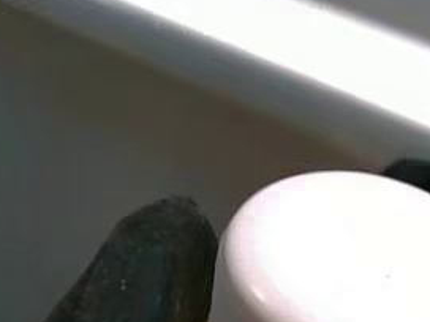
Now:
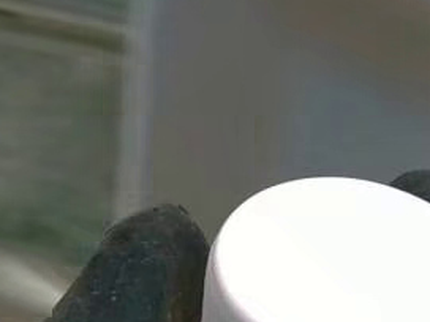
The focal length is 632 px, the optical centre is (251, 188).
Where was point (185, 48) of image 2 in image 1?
out of view
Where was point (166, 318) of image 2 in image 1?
on the gripper
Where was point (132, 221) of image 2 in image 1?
on the gripper
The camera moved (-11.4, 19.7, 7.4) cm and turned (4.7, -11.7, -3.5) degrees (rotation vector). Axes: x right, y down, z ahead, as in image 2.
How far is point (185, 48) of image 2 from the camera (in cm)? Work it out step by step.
Same point in image 1: out of view, so can't triangulate
Depth: about 24.5 cm
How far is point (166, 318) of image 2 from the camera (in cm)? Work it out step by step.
Same point in image 1: it moves with the camera, so can't triangulate
Depth: about 6.4 cm
